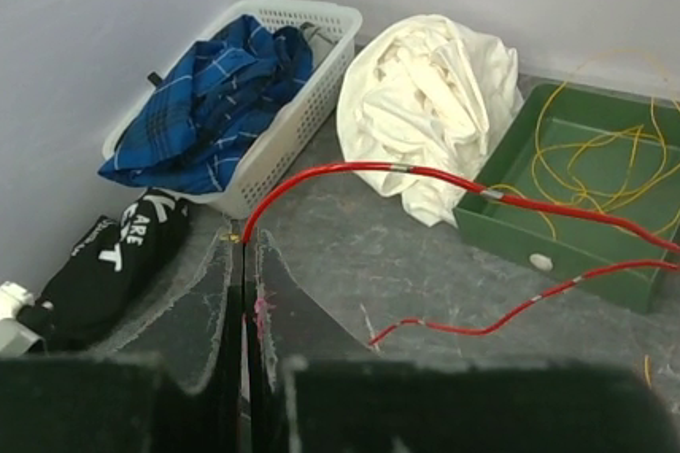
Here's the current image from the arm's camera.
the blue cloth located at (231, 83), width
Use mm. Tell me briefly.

The real-world width of the blue cloth located at (231, 83) is close to 130 mm.

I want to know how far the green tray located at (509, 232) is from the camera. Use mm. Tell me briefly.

The camera is separated from the green tray located at (509, 232) by 599 mm.

